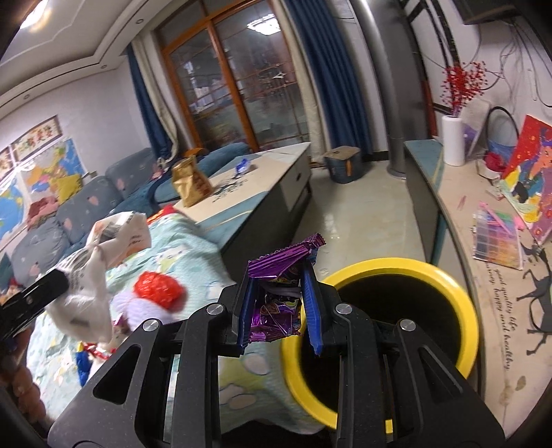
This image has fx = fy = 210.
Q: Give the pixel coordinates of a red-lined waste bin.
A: no red-lined waste bin in this image
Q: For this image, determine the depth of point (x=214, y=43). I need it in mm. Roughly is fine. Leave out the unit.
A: 1789
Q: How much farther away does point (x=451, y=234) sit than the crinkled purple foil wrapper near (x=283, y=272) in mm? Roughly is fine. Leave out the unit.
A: 311
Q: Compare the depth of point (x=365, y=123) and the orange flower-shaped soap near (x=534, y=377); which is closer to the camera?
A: no orange flower-shaped soap visible
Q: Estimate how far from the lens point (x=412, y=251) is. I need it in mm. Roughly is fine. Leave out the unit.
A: 899
